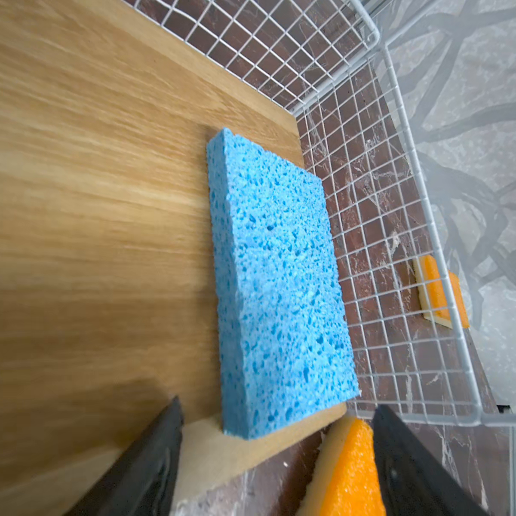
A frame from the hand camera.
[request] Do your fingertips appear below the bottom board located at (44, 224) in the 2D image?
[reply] yes
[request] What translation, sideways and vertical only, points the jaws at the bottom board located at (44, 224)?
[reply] left by 7.0 cm, then up by 5.7 cm
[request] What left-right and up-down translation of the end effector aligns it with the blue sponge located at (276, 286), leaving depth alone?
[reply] right by 0.1 cm, then up by 1.8 cm
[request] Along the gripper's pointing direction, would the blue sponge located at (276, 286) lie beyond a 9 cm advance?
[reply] no
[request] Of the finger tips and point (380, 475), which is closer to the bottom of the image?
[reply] point (380, 475)
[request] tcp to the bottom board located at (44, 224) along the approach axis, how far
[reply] 2.2 cm
